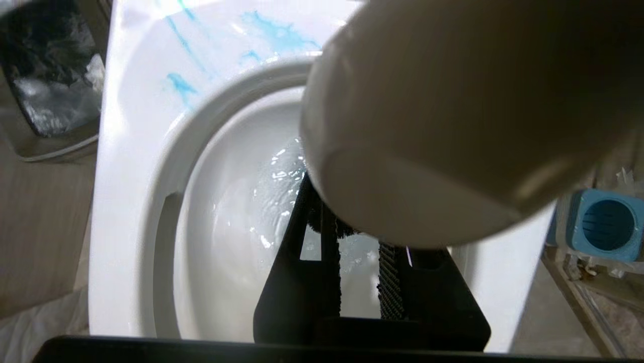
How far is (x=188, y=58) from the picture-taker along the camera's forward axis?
267 millimetres

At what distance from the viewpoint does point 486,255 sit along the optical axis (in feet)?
0.882

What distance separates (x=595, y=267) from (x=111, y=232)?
75.1cm

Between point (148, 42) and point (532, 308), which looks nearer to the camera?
point (148, 42)

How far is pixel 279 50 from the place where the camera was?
265 millimetres

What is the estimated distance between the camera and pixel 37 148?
40.3cm

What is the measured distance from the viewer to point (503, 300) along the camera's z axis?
26.8cm

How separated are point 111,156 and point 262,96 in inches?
5.65

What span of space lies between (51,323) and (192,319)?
1.279 feet

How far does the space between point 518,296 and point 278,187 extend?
0.290m

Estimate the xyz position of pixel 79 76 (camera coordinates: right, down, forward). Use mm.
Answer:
(-390, -167, 521)

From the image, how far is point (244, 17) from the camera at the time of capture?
10.40 inches

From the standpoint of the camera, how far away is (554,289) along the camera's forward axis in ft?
2.192

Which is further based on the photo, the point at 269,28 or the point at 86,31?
the point at 86,31

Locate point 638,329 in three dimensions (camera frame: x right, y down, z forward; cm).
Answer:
(61.9, 29.1, 62.0)

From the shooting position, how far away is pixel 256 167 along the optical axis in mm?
399

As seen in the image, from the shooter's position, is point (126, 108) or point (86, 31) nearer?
point (126, 108)

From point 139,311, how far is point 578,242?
604 millimetres

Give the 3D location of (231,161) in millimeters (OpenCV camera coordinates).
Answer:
(-102, -21, 370)

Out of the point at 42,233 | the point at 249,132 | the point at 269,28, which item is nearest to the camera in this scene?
the point at 269,28

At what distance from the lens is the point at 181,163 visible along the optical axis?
0.301m

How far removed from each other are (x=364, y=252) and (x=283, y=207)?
12.1 centimetres

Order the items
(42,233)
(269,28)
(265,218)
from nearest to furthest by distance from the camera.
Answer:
(269,28), (265,218), (42,233)
